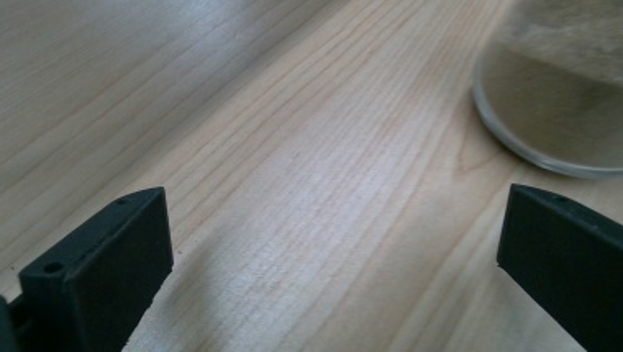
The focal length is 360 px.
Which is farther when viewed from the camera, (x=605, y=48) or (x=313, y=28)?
(x=313, y=28)

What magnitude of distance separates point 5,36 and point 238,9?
110 mm

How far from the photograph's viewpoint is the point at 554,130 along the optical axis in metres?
0.116

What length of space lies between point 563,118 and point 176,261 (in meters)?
0.127

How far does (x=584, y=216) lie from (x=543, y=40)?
0.207 ft

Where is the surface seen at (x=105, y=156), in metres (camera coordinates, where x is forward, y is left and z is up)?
(0.128, 0.076, 0.007)

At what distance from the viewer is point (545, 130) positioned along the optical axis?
0.386 ft

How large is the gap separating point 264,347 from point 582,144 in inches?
4.51

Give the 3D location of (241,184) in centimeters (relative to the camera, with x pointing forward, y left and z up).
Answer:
(12.2, 2.4, -0.3)

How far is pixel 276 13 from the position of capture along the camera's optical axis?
170 mm

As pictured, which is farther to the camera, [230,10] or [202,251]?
[230,10]

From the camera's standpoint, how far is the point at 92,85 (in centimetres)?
14.6

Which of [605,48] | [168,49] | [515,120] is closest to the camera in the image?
[605,48]

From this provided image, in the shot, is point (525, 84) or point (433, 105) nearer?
point (525, 84)

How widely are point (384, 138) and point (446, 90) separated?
0.036 metres

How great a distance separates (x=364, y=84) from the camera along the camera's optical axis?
0.147 meters

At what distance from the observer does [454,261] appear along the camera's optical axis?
0.361 feet

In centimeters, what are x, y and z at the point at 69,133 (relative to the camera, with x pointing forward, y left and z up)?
(13.3, 9.3, 1.6)

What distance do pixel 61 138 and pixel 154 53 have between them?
0.054m

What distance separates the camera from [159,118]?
137mm

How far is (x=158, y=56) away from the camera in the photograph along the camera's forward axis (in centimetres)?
15.5

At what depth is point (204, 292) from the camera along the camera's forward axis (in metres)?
0.104

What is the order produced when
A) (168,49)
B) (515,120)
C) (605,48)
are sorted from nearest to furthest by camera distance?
(605,48), (515,120), (168,49)
